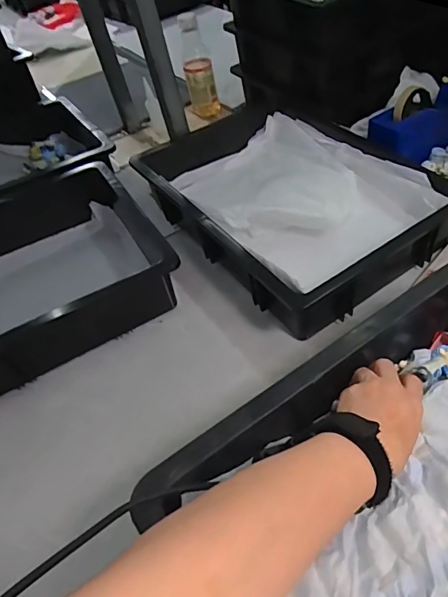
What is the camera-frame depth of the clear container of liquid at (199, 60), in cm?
104.6
